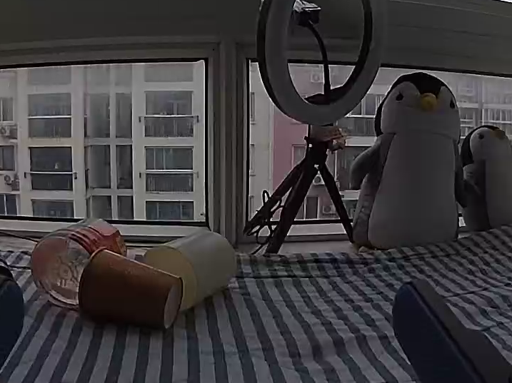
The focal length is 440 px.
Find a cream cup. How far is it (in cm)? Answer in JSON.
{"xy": [198, 265], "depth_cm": 44.1}
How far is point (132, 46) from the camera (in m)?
0.71
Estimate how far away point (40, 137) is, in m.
0.76
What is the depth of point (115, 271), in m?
0.40
